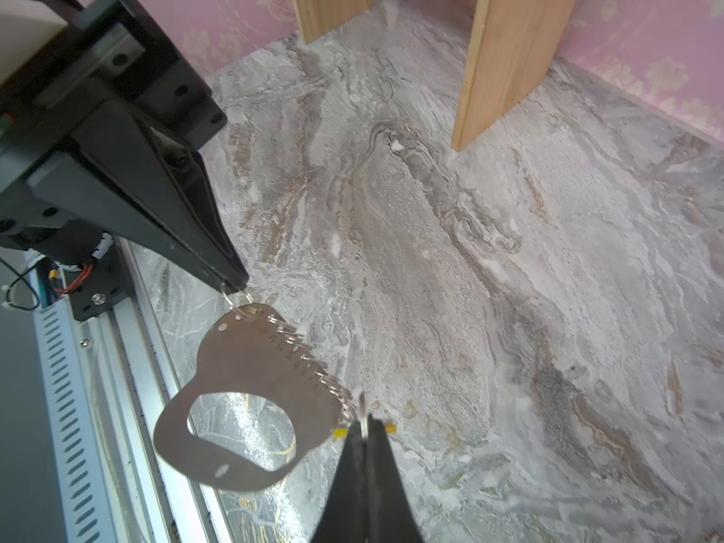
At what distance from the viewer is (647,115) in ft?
1.406

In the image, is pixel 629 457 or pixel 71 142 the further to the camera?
pixel 629 457

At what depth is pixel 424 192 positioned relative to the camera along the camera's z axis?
41.2 centimetres

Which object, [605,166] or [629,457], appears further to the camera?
[605,166]

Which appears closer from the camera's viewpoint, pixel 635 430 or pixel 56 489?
pixel 635 430

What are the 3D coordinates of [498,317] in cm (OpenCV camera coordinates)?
(14.9, 4.6, 33.2)

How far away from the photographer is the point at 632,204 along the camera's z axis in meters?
0.372

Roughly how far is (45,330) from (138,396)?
164mm

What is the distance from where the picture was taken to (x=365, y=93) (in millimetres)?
512

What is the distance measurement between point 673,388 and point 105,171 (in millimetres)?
450

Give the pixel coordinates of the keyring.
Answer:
(248, 367)

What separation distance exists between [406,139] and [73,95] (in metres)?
0.409

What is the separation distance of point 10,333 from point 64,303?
6.6 centimetres

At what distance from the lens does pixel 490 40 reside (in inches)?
12.58

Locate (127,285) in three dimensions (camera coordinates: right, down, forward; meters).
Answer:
(-0.297, 0.016, 0.390)

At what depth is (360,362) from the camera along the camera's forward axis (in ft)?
1.075

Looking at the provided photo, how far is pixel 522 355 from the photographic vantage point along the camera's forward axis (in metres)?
0.313

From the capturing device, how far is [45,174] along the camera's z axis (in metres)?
0.112
